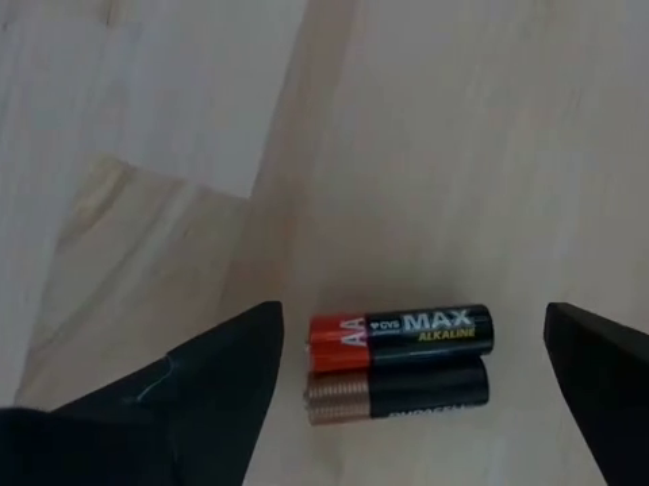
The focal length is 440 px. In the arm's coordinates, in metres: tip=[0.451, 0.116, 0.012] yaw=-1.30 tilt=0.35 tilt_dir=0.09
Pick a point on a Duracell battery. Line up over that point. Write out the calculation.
Duracell battery: at (418, 389)
Where the gripper would land: (409, 317)
Gap right in the picture ≈ 0.002 m
Gap up in the picture ≈ -0.018 m
Picture right, in the arm's axes = (cos(yaw), sin(yaw)) = (cos(-1.30), sin(-1.30)) = (0.267, -0.964)
Picture up, in the arm's axes = (-sin(yaw), cos(yaw)) = (0.964, 0.267)
Move = gap right × picture right + gap up × picture up = 0.002 × (0.267, -0.964) + (-0.018) × (0.964, 0.267) = (-0.017, -0.007) m
Target = tip + move = (0.451, 0.116) + (-0.017, -0.007) = (0.434, 0.109) m
Distance to move = √((-0.017)² + (-0.007)²) = 0.018 m
Lined up already (within 0.02 m)? 0.018 < 0.02, so yes
